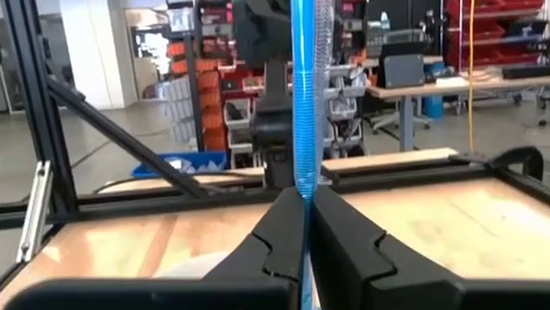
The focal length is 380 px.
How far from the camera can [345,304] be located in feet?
0.23

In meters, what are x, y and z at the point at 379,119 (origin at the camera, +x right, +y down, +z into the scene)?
(1.081, -0.375, 3.919)

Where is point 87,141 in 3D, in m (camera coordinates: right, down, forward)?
(-2.114, -0.154, 4.170)

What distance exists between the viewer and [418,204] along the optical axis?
0.57 meters

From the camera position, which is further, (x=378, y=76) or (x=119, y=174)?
(x=119, y=174)

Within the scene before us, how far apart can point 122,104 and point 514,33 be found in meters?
5.06

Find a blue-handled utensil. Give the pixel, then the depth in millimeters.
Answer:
[302, 64], 94 millimeters

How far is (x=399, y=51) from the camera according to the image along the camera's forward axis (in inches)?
84.92

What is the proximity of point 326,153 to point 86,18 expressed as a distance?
13.887 feet

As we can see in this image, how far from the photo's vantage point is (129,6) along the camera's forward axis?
4871 millimetres

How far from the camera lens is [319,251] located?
87mm

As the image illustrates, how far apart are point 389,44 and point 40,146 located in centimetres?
197.5

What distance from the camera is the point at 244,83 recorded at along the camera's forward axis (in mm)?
2260

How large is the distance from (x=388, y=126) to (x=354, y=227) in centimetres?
385.9

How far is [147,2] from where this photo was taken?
4878mm

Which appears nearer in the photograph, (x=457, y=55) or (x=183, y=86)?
(x=183, y=86)

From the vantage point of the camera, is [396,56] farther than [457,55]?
No

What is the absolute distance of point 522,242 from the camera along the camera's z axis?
0.46m
